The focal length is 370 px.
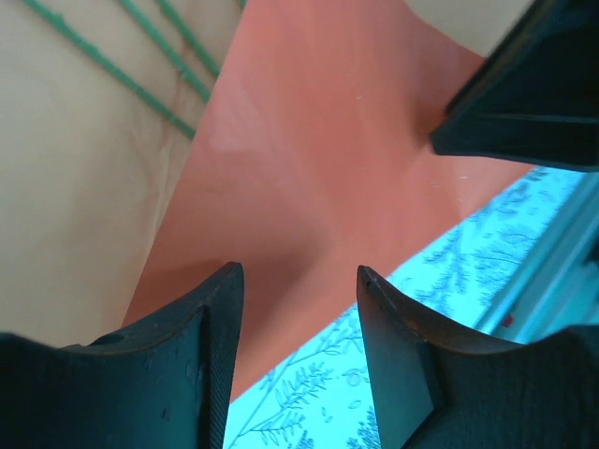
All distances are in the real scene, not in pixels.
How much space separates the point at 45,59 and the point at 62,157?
0.047 m

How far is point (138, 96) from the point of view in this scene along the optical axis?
183 millimetres

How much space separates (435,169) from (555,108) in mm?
79

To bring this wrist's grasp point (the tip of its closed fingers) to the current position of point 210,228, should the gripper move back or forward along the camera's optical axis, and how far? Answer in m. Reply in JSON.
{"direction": "forward", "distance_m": 0.038}

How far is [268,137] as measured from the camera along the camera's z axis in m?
0.195

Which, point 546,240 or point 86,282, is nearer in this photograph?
point 86,282

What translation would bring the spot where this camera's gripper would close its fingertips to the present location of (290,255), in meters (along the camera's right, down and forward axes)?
(-0.004, -0.002, 0.049)

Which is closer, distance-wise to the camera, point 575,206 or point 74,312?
point 74,312

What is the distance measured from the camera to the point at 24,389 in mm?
39

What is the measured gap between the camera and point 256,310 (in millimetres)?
193

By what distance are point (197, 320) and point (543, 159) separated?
165 millimetres

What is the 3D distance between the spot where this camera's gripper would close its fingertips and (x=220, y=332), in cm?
4.7

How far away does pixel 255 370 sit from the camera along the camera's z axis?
195mm

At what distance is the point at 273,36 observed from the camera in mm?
200

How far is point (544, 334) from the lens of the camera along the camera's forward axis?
0.265 m

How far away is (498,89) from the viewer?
0.528ft

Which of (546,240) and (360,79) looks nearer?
(360,79)

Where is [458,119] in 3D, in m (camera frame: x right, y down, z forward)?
(0.081, -0.053, 0.181)

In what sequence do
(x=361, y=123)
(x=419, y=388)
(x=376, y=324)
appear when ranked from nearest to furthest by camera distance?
(x=419, y=388) < (x=376, y=324) < (x=361, y=123)

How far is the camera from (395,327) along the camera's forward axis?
9.0 cm

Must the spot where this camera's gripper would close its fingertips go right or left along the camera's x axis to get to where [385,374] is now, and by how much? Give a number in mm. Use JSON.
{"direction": "right", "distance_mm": 24}

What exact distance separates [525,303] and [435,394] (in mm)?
242

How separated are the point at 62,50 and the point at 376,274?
0.179m

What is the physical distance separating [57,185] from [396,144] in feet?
0.592

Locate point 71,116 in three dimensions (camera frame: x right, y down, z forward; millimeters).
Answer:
(-107, -52, 173)

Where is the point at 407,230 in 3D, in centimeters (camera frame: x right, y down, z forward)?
(6.7, 0.3, 22.0)

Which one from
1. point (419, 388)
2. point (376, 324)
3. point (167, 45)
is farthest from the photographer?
point (167, 45)
